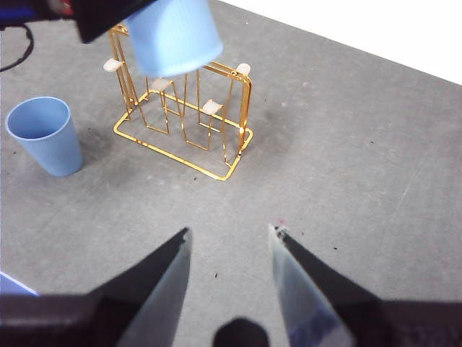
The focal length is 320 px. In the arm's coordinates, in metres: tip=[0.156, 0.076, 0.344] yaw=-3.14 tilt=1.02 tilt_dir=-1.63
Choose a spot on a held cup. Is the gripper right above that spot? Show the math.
Held cup: pixel (174, 37)
Spot straight below the gripper: below the picture
Offset right in the picture ≈ -0.050 m
Offset up in the picture ≈ 0.192 m
Picture right, in the arm's axes = (cos(yaw), sin(yaw)) = (cos(-3.14), sin(-3.14)) = (-1.000, -0.002)
Picture up, in the arm's axes = (-sin(yaw), cos(yaw)) = (0.002, -1.000)
Move = offset right × picture right + offset up × picture up = -0.050 × (-1.000, -0.002) + 0.192 × (0.002, -1.000) = (0.050, -0.192) m
Target = tip + move = (0.156, 0.076) + (0.050, -0.192) = (0.206, -0.116) m
Length of the move = √(0.050² + (-0.192)²) = 0.198 m
Lined up (within 0.02 m)? 0.198 ≥ 0.02, so no
